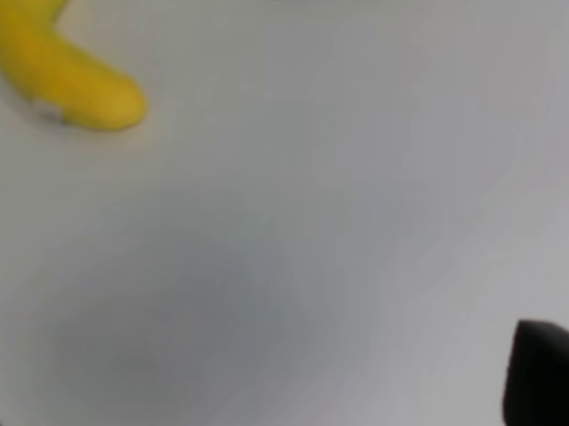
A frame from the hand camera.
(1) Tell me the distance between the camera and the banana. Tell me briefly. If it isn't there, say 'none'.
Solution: The depth is 0.394 m.
